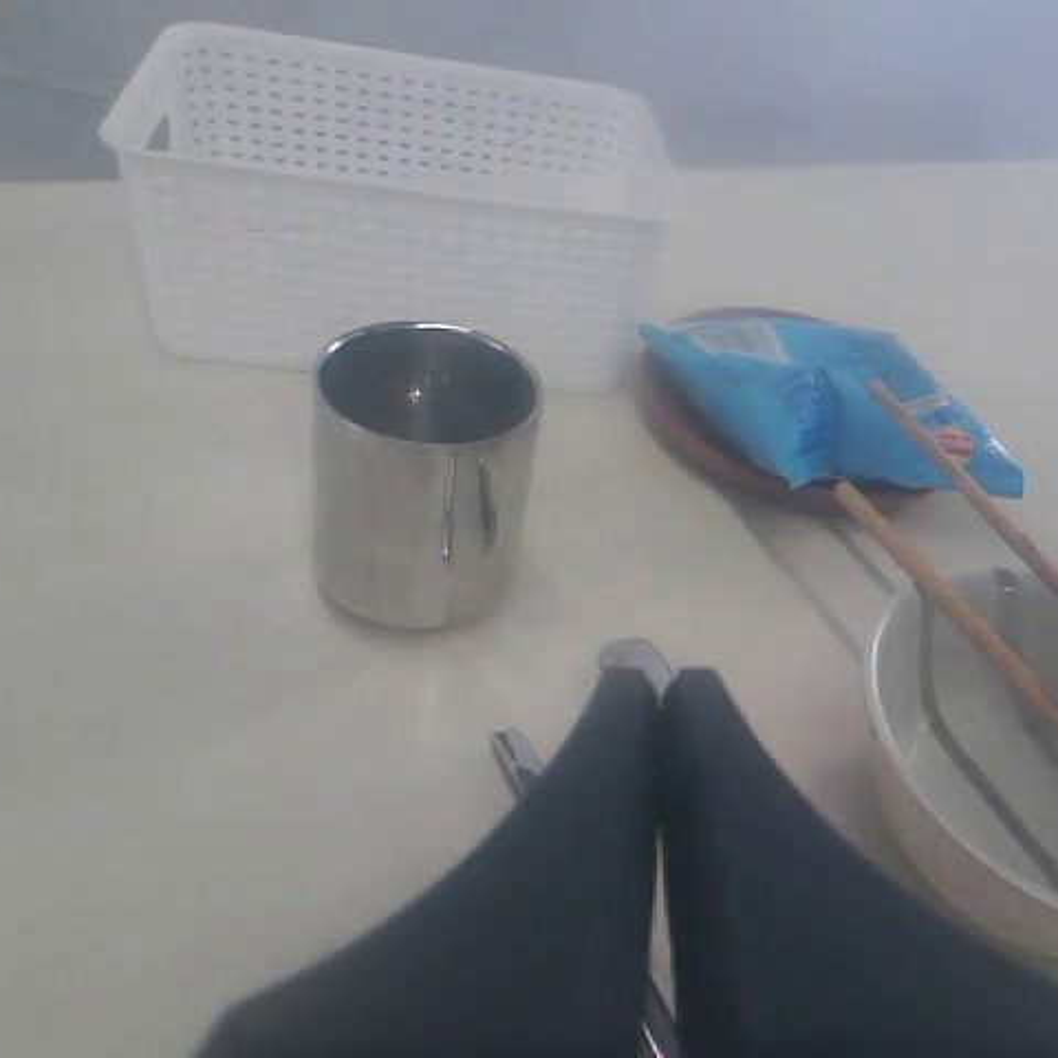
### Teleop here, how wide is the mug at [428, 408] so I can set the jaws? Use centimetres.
6.3 centimetres

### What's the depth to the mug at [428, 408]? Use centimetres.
36.3 centimetres

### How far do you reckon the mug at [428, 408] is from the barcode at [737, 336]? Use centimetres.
15.7 centimetres

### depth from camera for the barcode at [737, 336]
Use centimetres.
46.8 centimetres

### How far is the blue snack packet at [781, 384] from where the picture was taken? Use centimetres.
42.7 centimetres

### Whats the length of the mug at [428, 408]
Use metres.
0.098 metres

